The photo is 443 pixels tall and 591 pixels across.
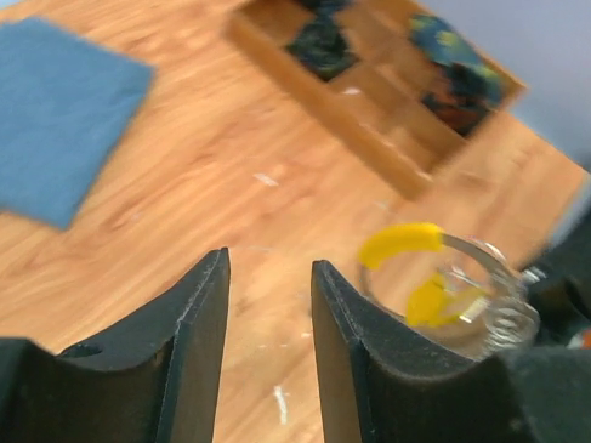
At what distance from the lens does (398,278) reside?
543 millimetres

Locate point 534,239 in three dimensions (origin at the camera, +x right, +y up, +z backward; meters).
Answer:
(0.304, -0.023, -0.619)

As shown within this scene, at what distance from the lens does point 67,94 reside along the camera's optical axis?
0.531 meters

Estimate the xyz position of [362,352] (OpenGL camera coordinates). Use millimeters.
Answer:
(11, -21, -78)

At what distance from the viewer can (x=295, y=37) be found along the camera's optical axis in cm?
60.9

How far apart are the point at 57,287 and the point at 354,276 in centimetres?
30.7

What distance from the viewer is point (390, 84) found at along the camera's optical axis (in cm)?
62.7

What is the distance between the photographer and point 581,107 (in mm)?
712

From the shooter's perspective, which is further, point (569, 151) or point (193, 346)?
point (569, 151)

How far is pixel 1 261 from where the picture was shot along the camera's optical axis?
0.445 m

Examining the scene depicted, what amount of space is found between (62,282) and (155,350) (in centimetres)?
43.0

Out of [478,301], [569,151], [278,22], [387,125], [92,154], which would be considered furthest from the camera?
[569,151]

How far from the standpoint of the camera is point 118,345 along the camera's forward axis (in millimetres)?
77

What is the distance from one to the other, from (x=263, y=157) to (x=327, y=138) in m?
0.092

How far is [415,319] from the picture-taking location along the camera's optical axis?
0.271 metres

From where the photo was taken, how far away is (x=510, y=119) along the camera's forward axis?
0.720 meters

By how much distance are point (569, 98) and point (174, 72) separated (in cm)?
57.6

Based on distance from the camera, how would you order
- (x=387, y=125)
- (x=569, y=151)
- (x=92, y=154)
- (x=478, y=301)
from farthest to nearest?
1. (x=569, y=151)
2. (x=387, y=125)
3. (x=92, y=154)
4. (x=478, y=301)

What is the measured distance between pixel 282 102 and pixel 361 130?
0.379ft

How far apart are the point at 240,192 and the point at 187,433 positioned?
46.9cm

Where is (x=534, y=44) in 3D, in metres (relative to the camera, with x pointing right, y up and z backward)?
(0.350, 0.260, -0.701)

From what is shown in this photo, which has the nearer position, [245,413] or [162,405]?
[162,405]

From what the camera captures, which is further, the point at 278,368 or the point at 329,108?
the point at 329,108
